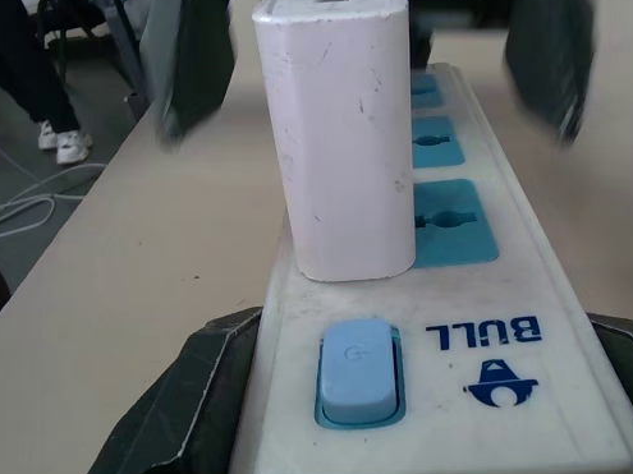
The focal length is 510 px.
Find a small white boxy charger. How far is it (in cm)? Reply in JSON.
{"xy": [338, 124], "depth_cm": 7.5}
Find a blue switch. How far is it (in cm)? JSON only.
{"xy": [356, 373], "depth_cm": 7.1}
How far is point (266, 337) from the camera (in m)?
0.08
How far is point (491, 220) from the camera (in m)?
0.10
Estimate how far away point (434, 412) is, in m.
0.07
